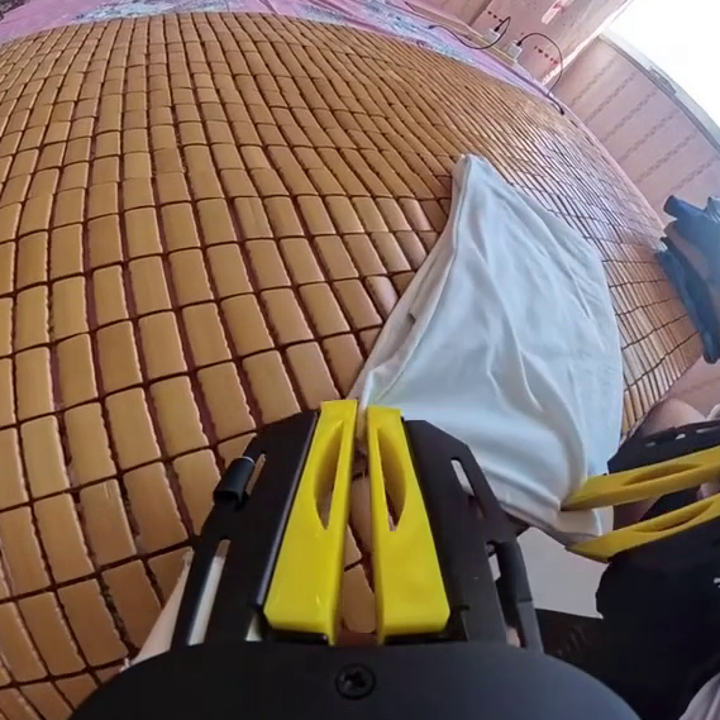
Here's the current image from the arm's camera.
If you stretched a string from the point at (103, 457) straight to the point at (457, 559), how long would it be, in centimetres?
Approximately 16.0 cm.

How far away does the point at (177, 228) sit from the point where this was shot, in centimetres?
That's 20.6 cm.

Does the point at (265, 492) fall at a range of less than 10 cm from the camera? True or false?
True.

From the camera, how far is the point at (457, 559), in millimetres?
It's about 65 mm away.

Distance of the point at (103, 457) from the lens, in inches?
5.5 in or so.

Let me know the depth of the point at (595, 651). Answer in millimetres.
The depth is 227 mm.

